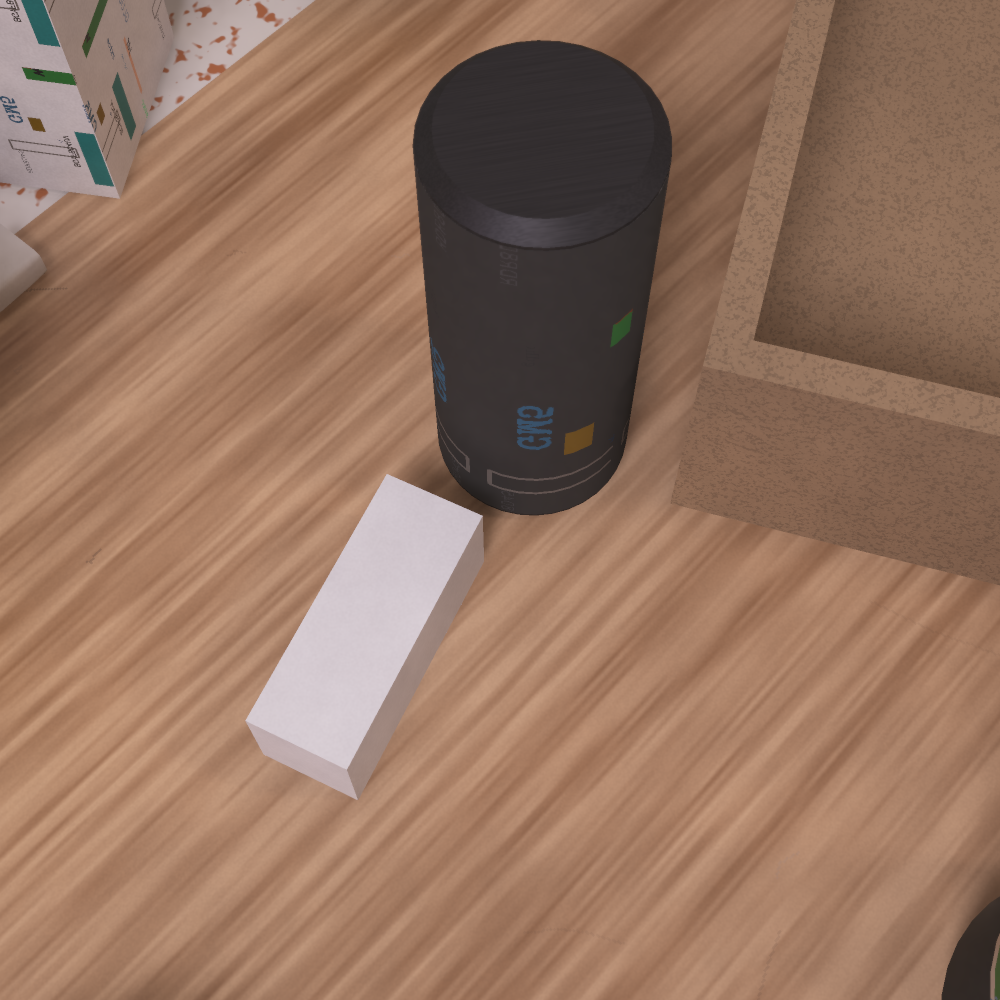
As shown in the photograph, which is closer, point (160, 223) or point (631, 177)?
point (631, 177)

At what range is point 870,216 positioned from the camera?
0.449m

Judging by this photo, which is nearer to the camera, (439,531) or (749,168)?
(439,531)

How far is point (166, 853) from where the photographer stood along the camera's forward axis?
37.0cm

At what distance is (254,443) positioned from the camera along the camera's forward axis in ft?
1.376

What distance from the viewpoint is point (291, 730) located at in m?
0.353

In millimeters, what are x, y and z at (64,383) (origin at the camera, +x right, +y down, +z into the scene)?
(-126, -34, 428)

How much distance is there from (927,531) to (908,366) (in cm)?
6.3

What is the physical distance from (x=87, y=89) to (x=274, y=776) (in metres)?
0.199

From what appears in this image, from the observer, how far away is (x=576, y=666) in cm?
39.1

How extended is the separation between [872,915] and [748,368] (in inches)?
5.44

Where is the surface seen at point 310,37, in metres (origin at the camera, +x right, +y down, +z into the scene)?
(-0.062, -0.151, 0.483)

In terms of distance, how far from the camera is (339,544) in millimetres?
406

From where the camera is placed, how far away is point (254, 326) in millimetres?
436

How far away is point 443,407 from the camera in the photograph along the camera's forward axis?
0.379m

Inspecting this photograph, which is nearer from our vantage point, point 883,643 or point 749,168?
point 883,643

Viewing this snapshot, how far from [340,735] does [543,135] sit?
0.148m
